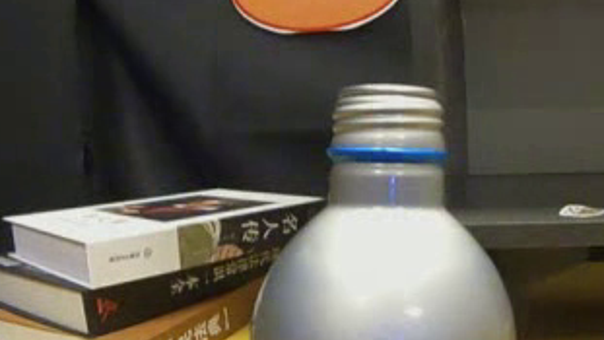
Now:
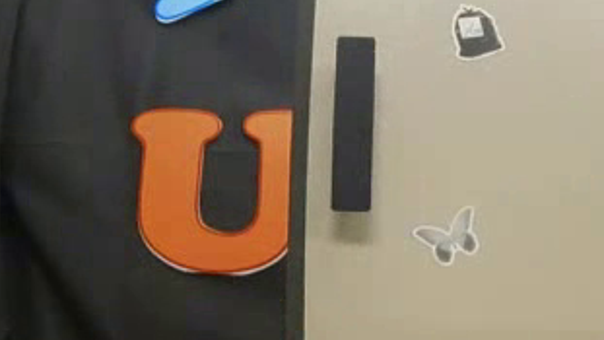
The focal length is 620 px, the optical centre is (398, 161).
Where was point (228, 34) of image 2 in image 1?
out of view
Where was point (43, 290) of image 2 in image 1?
[128, 91]
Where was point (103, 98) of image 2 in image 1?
out of view
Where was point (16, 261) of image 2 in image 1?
[97, 63]
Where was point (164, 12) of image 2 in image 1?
out of view
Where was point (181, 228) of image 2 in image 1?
out of view
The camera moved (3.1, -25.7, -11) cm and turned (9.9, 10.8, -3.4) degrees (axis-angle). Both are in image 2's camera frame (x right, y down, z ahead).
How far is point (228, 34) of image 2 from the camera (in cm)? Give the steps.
Match in image 1: out of view, so can't triangulate
Depth by eye ~ 102.5 cm
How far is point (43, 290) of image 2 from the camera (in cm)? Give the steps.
Match in image 1: (128, 91)
Lens distortion: too large to triangulate
Depth by eye ~ 92.9 cm
